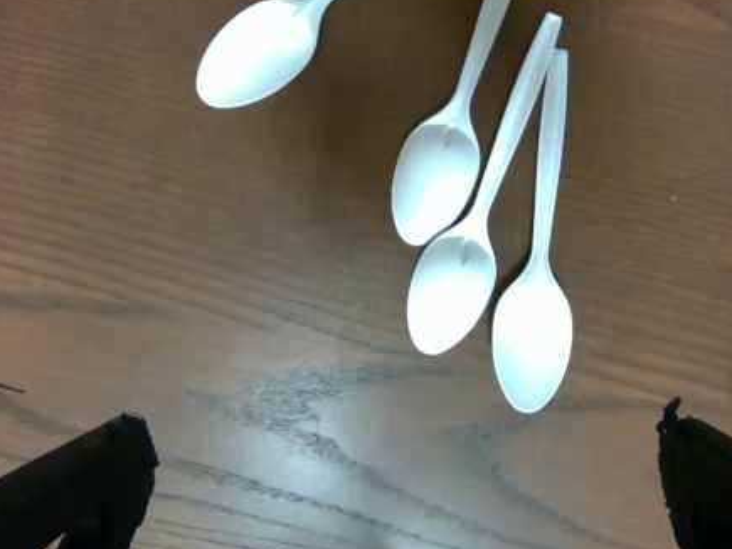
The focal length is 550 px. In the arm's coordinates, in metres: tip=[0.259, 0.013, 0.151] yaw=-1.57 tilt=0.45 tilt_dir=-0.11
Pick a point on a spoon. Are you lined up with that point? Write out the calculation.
Spoon: at (259, 49)
Where the gripper would land: (379, 320)
Error right in the image ≈ -0.054 m
Error up in the image ≈ 0.122 m
Image right, in the arm's axes = (cos(yaw), sin(yaw)) = (cos(-1.57), sin(-1.57)) = (0.001, -1.000)
Image up, in the arm's axes = (-sin(yaw), cos(yaw)) = (1.000, 0.001)
Move = error right × image right + error up × image up = -0.054 × (0.001, -1.000) + 0.122 × (1.000, 0.001) = (0.122, 0.054) m
Goal = tip + move = (0.259, 0.013) + (0.122, 0.054) = (0.381, 0.067) m
Distance to move = √(0.122² + 0.054²) = 0.133 m
Lined up (within 0.02 m)? 0.133 ≥ 0.02, so no
